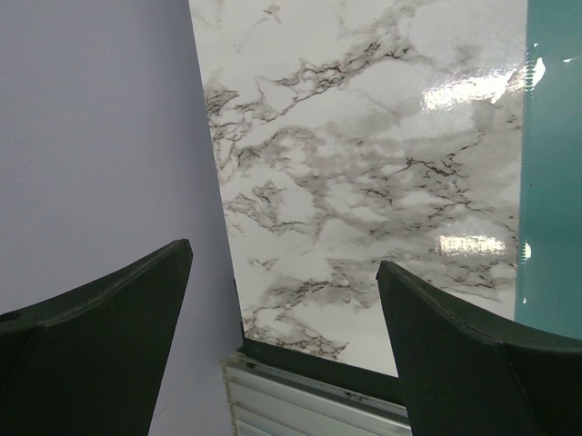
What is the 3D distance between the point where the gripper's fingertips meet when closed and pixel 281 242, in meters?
0.153

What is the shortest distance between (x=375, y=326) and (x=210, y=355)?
195 millimetres

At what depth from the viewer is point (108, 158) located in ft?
0.933

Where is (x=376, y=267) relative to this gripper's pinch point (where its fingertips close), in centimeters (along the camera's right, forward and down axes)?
(6.6, 10.6, 1.4)

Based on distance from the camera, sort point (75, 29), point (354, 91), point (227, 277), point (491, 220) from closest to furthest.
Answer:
point (491, 220) → point (354, 91) → point (75, 29) → point (227, 277)

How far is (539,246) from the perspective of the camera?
0.632 feet

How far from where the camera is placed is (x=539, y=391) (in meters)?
0.053

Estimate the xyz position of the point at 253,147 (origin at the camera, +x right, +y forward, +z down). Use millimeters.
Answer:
(-33, 296, -62)

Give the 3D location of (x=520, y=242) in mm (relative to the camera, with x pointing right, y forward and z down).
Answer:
(127, 198, 11)

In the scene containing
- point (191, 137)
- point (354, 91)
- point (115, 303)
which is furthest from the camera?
point (191, 137)

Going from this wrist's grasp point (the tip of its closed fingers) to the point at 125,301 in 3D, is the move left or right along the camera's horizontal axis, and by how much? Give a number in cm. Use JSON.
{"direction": "left", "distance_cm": 4.1}

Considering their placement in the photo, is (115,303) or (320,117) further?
(320,117)

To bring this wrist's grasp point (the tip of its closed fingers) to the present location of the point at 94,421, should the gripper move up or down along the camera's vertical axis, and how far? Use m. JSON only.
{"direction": "down", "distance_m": 0.029}

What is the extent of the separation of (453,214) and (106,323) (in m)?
0.194

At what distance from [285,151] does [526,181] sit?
0.162 metres

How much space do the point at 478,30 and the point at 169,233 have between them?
0.280m

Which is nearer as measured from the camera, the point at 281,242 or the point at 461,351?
the point at 461,351

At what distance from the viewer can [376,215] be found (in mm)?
246

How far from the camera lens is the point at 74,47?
0.262m

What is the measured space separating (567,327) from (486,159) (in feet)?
0.337

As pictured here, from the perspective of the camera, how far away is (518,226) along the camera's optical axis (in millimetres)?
196

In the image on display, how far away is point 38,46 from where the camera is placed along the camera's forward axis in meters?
0.245

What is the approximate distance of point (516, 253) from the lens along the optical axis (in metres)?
0.200

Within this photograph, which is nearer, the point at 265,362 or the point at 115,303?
the point at 115,303

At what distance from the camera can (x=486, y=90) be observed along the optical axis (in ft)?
0.626

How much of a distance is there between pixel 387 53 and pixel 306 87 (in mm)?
63

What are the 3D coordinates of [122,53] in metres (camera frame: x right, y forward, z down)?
(-0.141, 0.290, -0.140)
